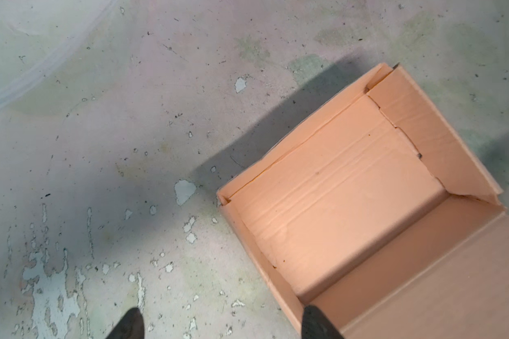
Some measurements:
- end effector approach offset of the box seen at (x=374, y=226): 11.0 cm.
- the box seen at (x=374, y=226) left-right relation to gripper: Right.
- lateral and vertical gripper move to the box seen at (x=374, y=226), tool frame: Right: 12.4 cm, down: 5.4 cm.
